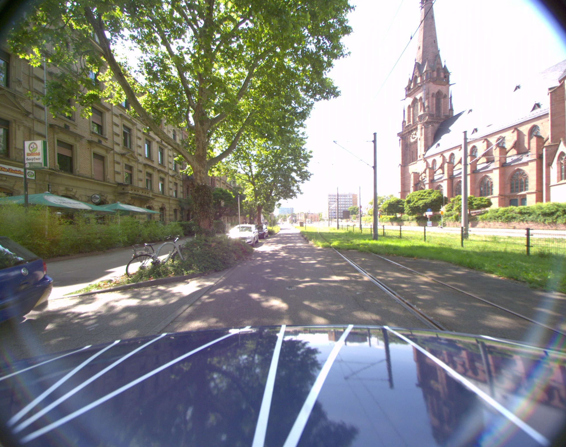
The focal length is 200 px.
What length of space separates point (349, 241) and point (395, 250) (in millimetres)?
5219

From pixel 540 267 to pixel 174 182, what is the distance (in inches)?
1287

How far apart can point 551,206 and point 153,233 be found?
133 feet

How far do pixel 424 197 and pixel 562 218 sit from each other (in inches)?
822

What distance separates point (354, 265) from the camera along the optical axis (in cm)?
732

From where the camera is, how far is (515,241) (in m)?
13.8

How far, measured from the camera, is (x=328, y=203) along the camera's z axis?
5707 cm

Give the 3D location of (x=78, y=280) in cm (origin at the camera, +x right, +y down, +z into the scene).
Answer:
(-607, 161, 587)

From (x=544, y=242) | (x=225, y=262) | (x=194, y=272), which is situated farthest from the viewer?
(x=544, y=242)

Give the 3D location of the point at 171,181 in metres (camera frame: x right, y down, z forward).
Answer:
(-15.19, -5.97, 26.77)

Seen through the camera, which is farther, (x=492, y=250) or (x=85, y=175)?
(x=85, y=175)

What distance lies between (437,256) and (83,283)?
11.9m

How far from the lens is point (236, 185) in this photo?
62418mm

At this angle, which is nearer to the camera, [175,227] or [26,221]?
[26,221]

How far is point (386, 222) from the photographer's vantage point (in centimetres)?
5923

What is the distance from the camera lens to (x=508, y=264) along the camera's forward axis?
6.32m

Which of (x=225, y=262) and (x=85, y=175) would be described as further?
(x=85, y=175)

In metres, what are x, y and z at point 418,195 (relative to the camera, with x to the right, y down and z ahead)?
(29.58, -6.76, 43.74)

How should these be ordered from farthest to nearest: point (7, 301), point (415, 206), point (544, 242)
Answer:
point (415, 206), point (544, 242), point (7, 301)

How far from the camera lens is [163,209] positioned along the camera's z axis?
83.7 feet

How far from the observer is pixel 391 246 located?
11.4m

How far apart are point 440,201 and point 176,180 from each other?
47.7 metres

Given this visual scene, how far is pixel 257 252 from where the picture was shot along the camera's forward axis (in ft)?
37.3
